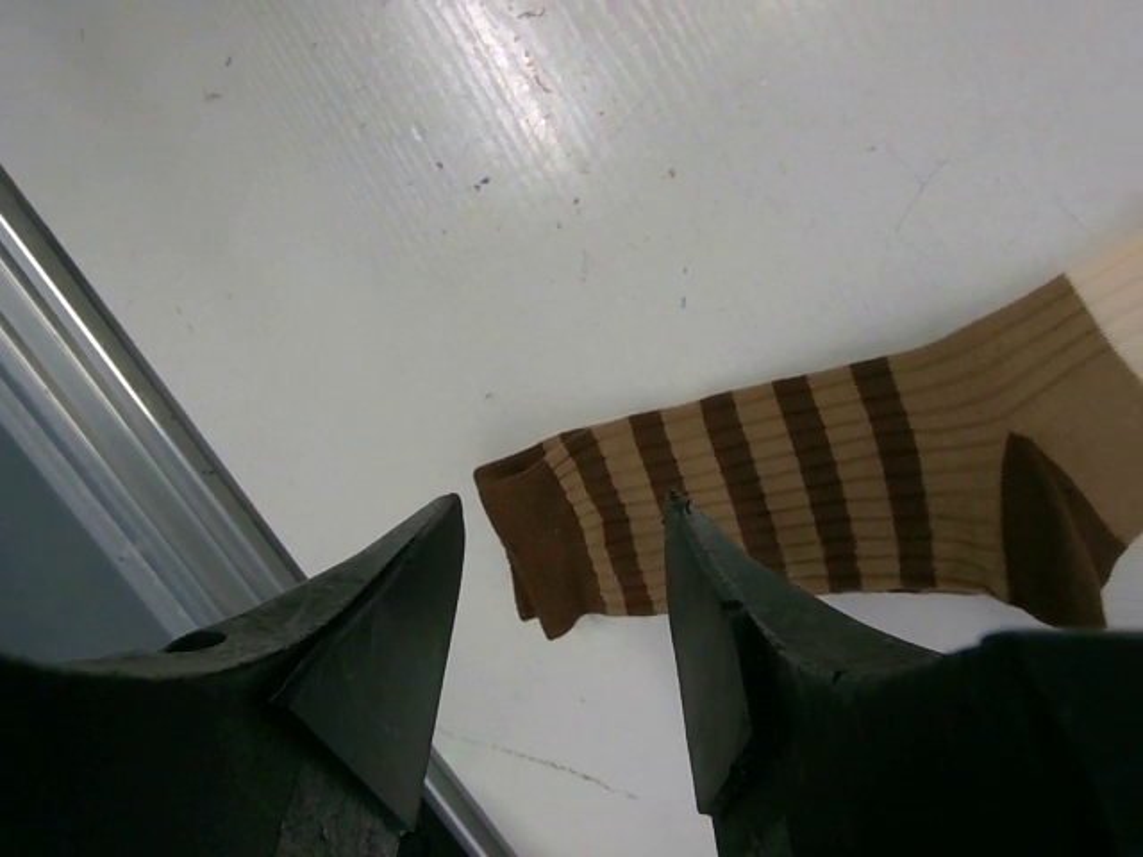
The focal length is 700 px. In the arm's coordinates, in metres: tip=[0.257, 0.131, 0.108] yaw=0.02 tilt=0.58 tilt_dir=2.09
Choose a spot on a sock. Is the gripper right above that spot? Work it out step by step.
Sock: pixel (970, 463)
Where the gripper would land: (661, 378)
Gap right in the image ≈ 0.097 m
Gap up in the image ≈ -0.015 m
Image right, in the arm's axes = (cos(yaw), sin(yaw)) = (cos(0.02), sin(0.02)) = (1.000, 0.020)
Image up, in the arm's axes = (-sin(yaw), cos(yaw)) = (-0.020, 1.000)
Move = gap right × image right + gap up × image up = 0.097 × (1.000, 0.020) + (-0.015) × (-0.020, 1.000) = (0.097, -0.013) m
Target = tip + move = (0.257, 0.131) + (0.097, -0.013) = (0.354, 0.118) m
Length of the move = √(0.097² + (-0.013)²) = 0.098 m
Lined up (within 0.02 m)? 0.098 ≥ 0.02, so no
